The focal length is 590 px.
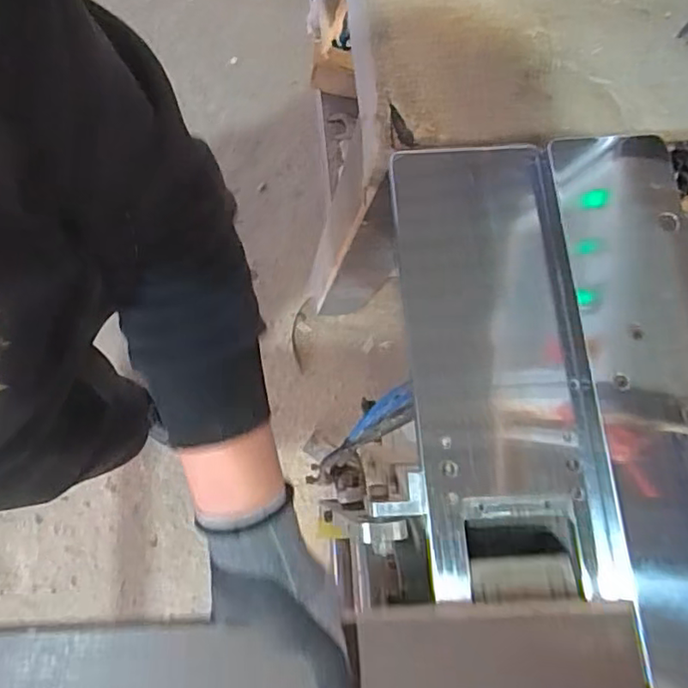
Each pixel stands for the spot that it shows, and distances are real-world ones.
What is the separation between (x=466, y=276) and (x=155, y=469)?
0.820 m

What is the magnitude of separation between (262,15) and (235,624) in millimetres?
1539

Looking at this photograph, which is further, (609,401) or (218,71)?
(218,71)

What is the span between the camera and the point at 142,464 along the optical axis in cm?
137.5

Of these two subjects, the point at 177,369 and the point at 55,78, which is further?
the point at 177,369

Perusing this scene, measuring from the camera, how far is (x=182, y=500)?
138.2cm

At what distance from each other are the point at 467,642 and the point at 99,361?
1.334 feet

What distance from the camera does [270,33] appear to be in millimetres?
1484

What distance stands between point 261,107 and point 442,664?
1.349 m

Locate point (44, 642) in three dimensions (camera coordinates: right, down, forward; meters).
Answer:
(-0.213, 0.203, 0.432)

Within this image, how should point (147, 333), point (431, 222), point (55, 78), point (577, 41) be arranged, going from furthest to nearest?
point (431, 222) → point (577, 41) → point (147, 333) → point (55, 78)

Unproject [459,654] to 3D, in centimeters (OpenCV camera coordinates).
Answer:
(7.3, 20.5, 47.0)

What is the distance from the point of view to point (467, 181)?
3.460ft

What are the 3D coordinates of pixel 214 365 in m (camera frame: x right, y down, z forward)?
(-0.088, 0.011, 0.387)

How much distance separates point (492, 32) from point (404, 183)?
525 millimetres

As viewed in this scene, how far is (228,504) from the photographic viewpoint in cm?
41.1

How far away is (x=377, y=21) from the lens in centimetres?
53.8

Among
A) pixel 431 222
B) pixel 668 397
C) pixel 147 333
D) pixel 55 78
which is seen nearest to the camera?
pixel 55 78

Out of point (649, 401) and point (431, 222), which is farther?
point (431, 222)

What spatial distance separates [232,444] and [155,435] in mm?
1026

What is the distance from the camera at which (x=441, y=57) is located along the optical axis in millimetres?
540

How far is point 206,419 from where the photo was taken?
39.2cm

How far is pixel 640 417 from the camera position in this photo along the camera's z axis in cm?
79.3
